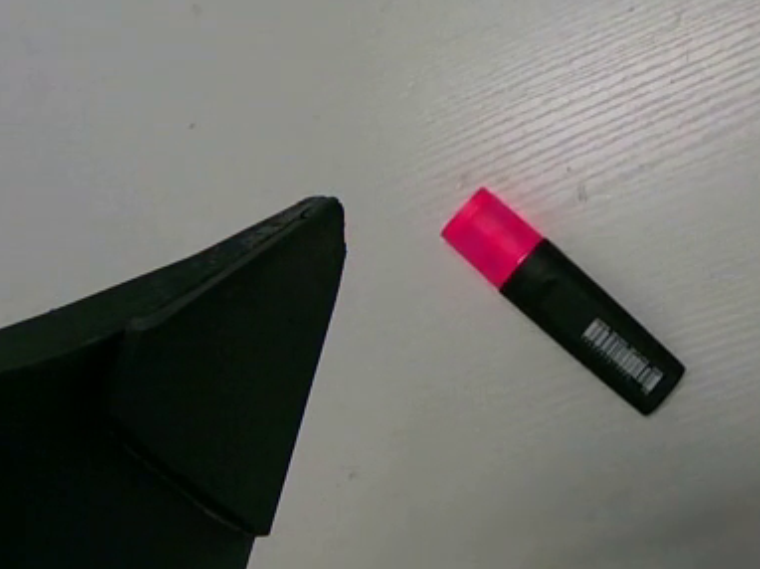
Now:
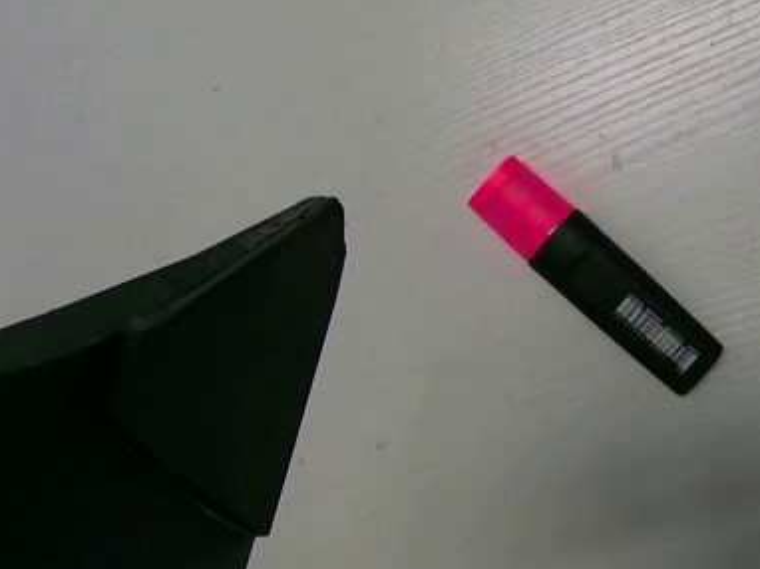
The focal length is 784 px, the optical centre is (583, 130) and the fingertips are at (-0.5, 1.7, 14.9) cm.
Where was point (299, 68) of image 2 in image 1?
[274, 106]
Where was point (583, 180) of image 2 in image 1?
[551, 210]
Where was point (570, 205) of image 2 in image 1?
[538, 235]
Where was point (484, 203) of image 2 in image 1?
[456, 234]
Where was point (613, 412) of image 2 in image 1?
[582, 434]
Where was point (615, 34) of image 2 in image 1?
[580, 73]
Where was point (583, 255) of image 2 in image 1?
[552, 282]
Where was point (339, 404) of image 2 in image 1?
[311, 433]
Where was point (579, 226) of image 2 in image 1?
[548, 255]
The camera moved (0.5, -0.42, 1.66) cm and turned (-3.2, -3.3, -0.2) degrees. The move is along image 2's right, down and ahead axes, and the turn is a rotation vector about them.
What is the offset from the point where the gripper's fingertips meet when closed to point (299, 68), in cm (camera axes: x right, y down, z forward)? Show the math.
Match in image 1: (274, 106)
Lens distortion: small
Without the rotation = (274, 106) rotated by (3.2, 3.3, 0.2) degrees = (324, 62)
Shift in x = 324 − 299 = 25 px
Pixels from centre = 324 − 583 = -259 px
Depth = (focal length × move right − pixels from centre × move ahead) / shift = (784 × 0.5 − (-259) × 1.66) / 25 = (392 − (-429.94)) / 25 = 821.94 / 25 = 32.9 cm
Right of the camera = (x − centre x) × depth / focal length = (299 − 583) × 32.9 / 784 = -11.9 cm
Down from the camera = (y − centre y) × depth / focal length = (68 − 130) × 32.9 / 784 = -2.6 cm
Offset = (right, down, depth) − fingertips = (-11.9, -2.6, 32.9) − (-0.5, 1.7, 14.9) = (-11.4, -4.3, 18.0) cm
If I closed now, would that point be between the fingertips? no
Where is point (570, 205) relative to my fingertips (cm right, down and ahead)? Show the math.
Match in image 1: (538, 235)
Lens distortion: small
Without the rotation = (538, 235) rotated by (3.2, 3.3, 0.2) degrees = (583, 190)
Shift in y = 190 − 205 = -15 px
Pixels from centre = 190 − 130 = 60 px
Depth = (focal length × move down − pixels from centre × move ahead) / shift = (784 × (-0.42) − 60 × 1.66) / (-15) = (-329.28 − 99.6) / (-15) = -428.88 / (-15) = 28.6 cm
Right of the camera = (x − centre x) × depth / focal length = (570 − 583) × 28.6 / 784 = -0.5 cm
Down from the camera = (y − centre y) × depth / focal length = (205 − 130) × 28.6 / 784 = 2.7 cm
Offset = (right, down, depth) − fingertips = (-0.5, 2.7, 28.6) − (-0.5, 1.7, 14.9) = (0.0, 1.0, 13.7) cm
If I closed now, would that point be between the fingertips? no
